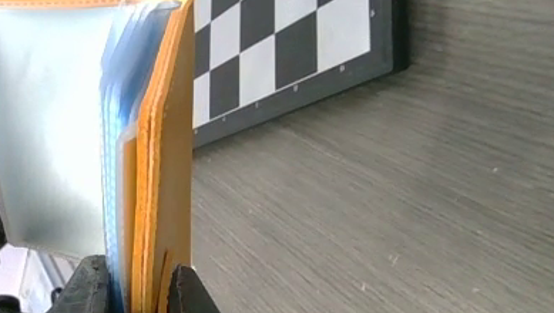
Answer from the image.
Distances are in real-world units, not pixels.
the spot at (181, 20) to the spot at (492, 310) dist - 18.8 cm
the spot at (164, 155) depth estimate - 11.1 cm
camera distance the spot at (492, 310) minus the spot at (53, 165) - 7.9 cm
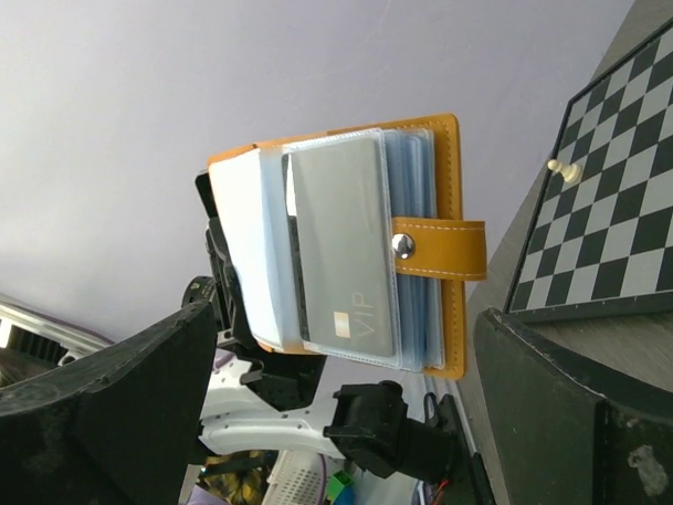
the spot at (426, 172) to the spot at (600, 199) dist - 35.6 cm
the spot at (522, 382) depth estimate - 10.4 cm
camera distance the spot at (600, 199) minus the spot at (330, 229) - 25.6 cm
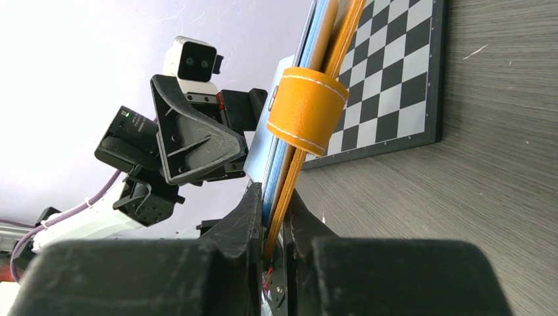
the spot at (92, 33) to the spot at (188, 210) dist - 49.0 cm
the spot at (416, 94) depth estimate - 31.6 cm
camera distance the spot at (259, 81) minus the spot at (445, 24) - 42.0 cm
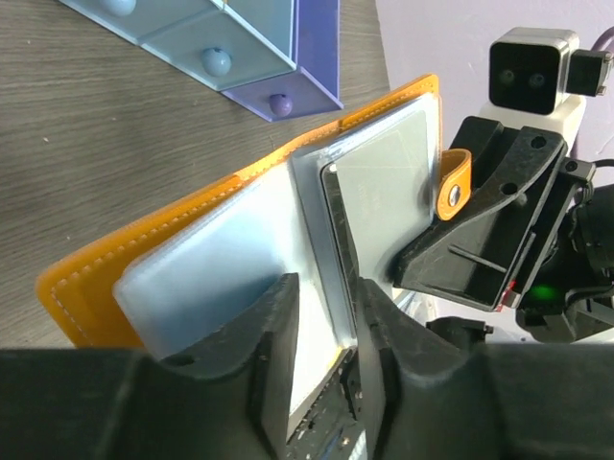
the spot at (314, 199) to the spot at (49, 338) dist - 17.3 cm
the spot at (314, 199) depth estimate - 13.4 cm
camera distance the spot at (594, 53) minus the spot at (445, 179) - 4.3 cm
